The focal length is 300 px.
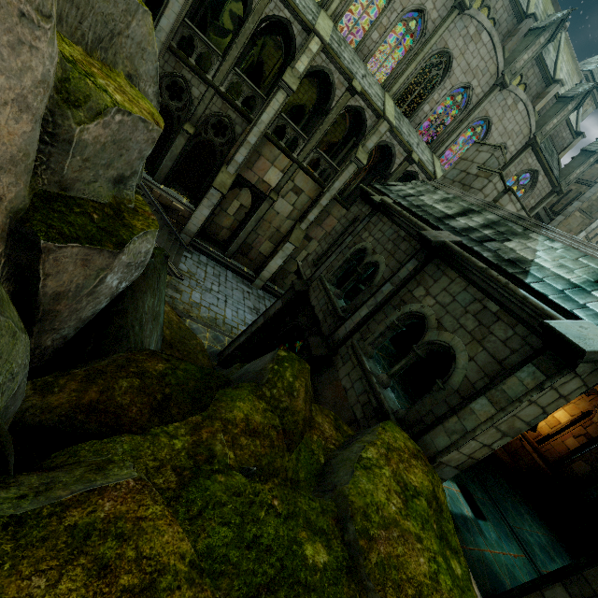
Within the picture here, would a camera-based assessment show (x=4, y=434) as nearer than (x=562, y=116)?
Yes

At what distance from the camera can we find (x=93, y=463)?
2.16 meters

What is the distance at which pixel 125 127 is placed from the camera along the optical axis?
3.71 meters

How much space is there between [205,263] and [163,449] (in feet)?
59.8

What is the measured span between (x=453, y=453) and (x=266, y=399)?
3.42 m

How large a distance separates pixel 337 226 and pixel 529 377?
30.5ft

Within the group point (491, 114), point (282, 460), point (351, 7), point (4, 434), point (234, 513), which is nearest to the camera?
point (4, 434)

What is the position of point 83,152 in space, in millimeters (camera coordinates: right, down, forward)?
(-2456, -1668, 3410)

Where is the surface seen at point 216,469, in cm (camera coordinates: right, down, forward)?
(-80, 166, 290)

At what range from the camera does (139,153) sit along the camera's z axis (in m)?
4.19

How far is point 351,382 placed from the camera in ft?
25.5

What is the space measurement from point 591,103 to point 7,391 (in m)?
57.5

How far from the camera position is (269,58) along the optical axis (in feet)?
102

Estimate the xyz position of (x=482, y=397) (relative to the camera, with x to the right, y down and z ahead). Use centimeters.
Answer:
(314, 168, 511)

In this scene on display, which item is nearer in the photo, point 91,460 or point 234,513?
point 91,460

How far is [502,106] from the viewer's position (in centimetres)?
2262

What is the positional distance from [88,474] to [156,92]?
566 centimetres

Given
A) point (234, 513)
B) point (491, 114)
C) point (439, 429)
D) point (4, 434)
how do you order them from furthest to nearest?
1. point (491, 114)
2. point (439, 429)
3. point (234, 513)
4. point (4, 434)

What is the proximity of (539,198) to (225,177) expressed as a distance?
28.4 m

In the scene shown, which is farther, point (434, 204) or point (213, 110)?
point (213, 110)

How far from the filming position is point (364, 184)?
78.0 feet

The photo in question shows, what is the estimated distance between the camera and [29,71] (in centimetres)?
253

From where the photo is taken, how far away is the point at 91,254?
3695 millimetres
